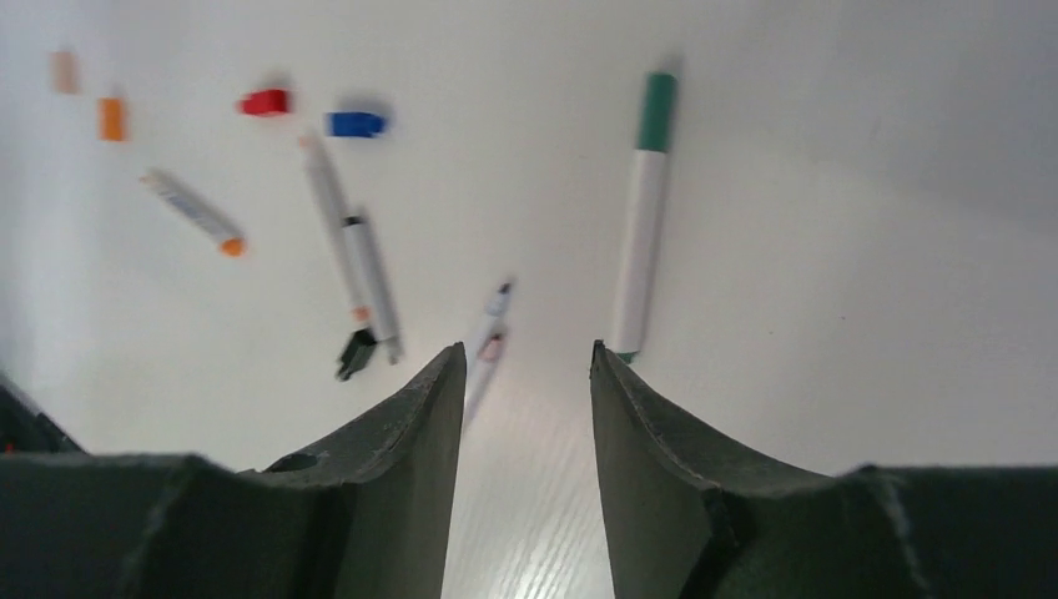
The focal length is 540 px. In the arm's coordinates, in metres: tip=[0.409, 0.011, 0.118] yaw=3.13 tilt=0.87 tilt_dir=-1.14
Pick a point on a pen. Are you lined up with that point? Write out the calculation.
Pen: pixel (659, 99)
Going straight down, the gripper lands at: (632, 312)
Offset right in the picture ~ 0.011 m
Offset up in the picture ~ 0.087 m
Picture right, in the arm's axes = (cos(yaw), sin(yaw)) = (cos(3.13), sin(3.13)) = (-1.000, 0.012)
Picture up, in the arm's axes = (-sin(yaw), cos(yaw)) = (-0.012, -1.000)
Move = offset right * picture right + offset up * picture up = 0.011 * (-1.000, 0.012) + 0.087 * (-0.012, -1.000) = (-0.012, -0.087) m
New position = tip + move = (0.409, 0.011) + (-0.012, -0.087) = (0.397, -0.076) m
Distance to move = sqrt((-0.012)**2 + (-0.087)**2) = 0.088 m
Lined up (within 0.02 m)? 0.088 >= 0.02, so no
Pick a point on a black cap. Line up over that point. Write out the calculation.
Black cap: pixel (354, 358)
Going straight down, the gripper lands at: (632, 312)
Offset right in the picture ~ -0.164 m
Offset up in the picture ~ -0.038 m
Picture right, in the arm's axes = (cos(yaw), sin(yaw)) = (cos(3.13), sin(3.13)) = (-1.000, 0.012)
Picture up, in the arm's axes = (-sin(yaw), cos(yaw)) = (-0.012, -1.000)
Move = offset right * picture right + offset up * picture up = -0.164 * (-1.000, 0.012) + (-0.038) * (-0.012, -1.000) = (0.164, 0.036) m
New position = tip + move = (0.409, 0.011) + (0.164, 0.036) = (0.573, 0.047) m
Distance to move = sqrt(0.164**2 + 0.036**2) = 0.168 m
Lined up already (within 0.02 m)? 0.168 >= 0.02, so no
